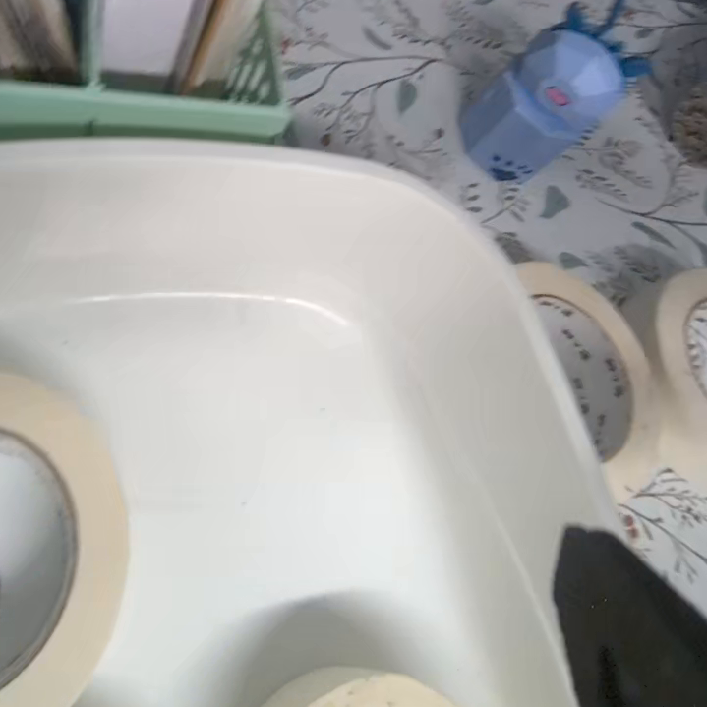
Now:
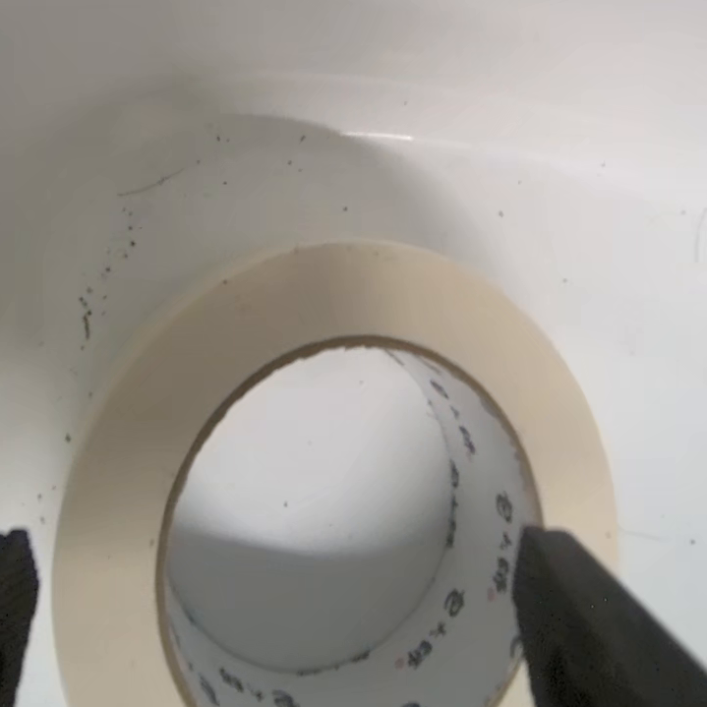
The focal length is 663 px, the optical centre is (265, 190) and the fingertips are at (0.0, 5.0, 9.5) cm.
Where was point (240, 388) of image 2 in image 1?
out of view
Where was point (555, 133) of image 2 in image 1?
[86, 282]
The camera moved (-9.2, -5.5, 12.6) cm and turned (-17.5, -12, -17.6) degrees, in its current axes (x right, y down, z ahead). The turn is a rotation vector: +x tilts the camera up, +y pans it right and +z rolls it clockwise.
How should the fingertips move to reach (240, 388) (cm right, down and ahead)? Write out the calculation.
In image 1: out of view, so can't triangulate
Estimated depth ~ 12.9 cm
Right of the camera ~ -0.5 cm
Down from the camera ~ 3.6 cm
Offset = (right, down, depth) - fingertips = (-0.5, 3.6, 12.9) - (0.0, 5.0, 9.5) = (-0.5, -1.4, 3.4) cm
If I closed now, would that point be between the fingertips? no
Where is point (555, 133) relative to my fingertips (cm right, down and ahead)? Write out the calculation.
In image 1: (86, 282)
Lens distortion: small
Corrected for the turn = (86, 282) rotated by (17.5, 12, 17.6) degrees = (238, 44)
Shift in x = 238 - 555 = -317 px
Pixels from centre = 238 - 265 = -27 px
Depth = (focal length * move right - pixels from centre * move ahead) / shift = (663 * (-9.2) - (-27) * 12.6) / (-317) = (-6099.6 - (-340.2)) / (-317) = -5759.4 / (-317) = 18.2 cm
Right of the camera = (x - centre x) * depth / focal length = (555 - 265) * 18.2 / 663 = 8.0 cm
Down from the camera = (y - centre y) * depth / focal length = (133 - 190) * 18.2 / 663 = -1.6 cm
Offset = (right, down, depth) - fingertips = (8.0, -1.6, 18.2) - (0.0, 5.0, 9.5) = (8.0, -6.6, 8.7) cm
If I closed now, would that point be between the fingertips? no
